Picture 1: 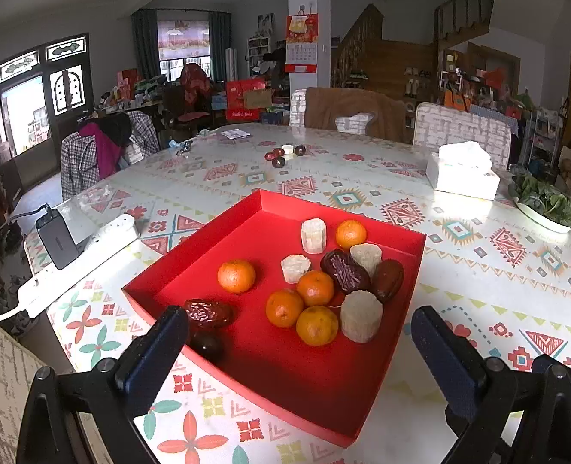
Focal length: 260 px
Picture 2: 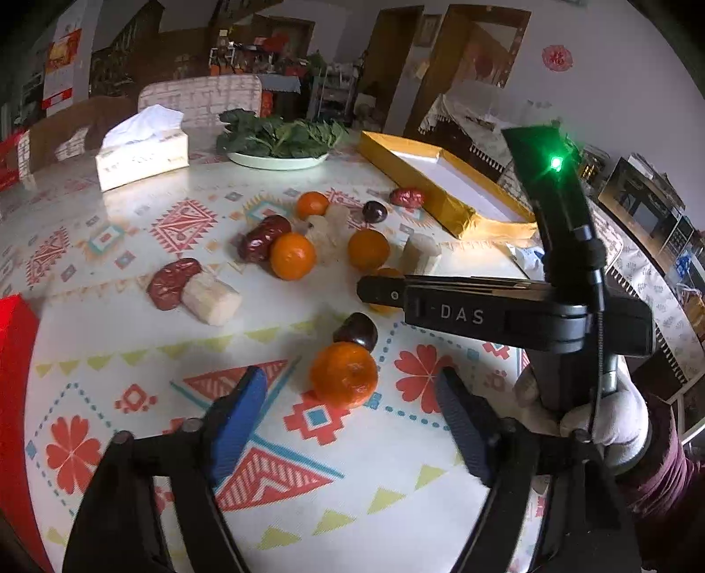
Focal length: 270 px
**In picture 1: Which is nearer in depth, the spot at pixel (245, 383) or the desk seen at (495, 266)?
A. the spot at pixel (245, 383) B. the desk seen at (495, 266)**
A

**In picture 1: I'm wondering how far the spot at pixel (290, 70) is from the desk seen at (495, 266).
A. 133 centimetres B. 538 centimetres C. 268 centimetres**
C

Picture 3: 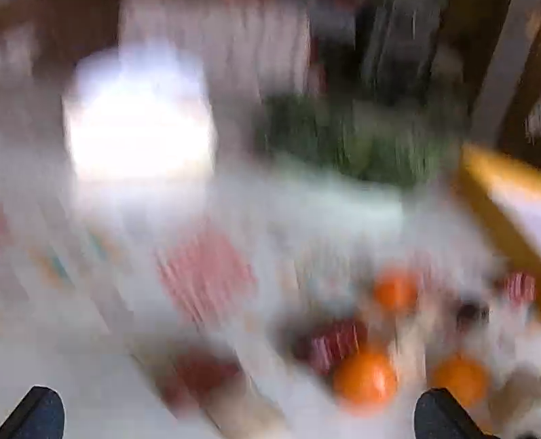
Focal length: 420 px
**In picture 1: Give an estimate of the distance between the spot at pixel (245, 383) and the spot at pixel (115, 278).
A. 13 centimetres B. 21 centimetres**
B

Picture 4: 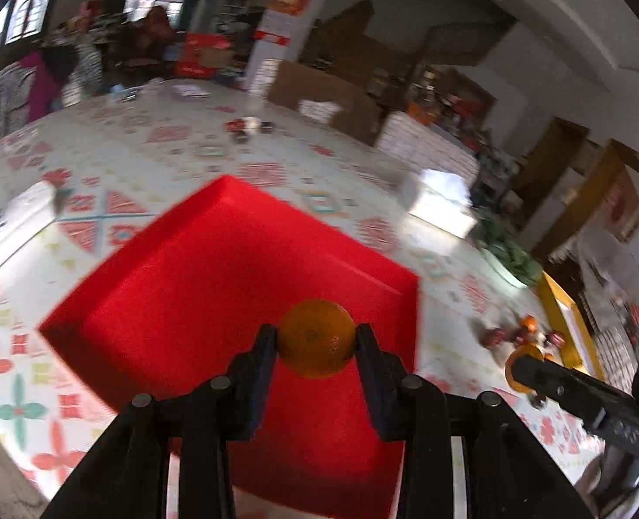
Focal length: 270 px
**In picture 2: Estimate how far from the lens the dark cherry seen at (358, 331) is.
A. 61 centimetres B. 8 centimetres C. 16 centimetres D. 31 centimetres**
C

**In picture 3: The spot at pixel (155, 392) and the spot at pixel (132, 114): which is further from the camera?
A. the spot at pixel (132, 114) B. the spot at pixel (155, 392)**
A

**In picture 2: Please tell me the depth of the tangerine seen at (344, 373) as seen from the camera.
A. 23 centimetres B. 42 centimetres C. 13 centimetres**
C

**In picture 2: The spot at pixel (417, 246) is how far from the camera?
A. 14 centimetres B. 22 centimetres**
B

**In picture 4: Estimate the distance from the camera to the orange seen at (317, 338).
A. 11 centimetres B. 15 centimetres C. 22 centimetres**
A

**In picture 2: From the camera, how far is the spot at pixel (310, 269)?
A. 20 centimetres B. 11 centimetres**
A

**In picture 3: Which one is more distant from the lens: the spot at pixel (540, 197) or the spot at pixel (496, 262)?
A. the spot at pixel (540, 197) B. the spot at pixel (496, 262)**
A

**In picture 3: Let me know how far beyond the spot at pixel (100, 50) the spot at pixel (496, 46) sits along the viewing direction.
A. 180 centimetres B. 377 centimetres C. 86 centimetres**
A

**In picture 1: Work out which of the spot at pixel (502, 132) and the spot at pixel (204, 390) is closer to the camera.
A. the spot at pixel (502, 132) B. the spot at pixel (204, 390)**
B

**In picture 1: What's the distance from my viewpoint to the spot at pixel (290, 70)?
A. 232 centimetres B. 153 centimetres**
A

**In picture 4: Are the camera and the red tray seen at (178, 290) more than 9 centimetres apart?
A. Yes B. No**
A

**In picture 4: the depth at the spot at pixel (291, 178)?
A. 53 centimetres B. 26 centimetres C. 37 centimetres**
C

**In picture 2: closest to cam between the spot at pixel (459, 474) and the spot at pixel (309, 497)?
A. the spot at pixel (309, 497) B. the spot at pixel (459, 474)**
A

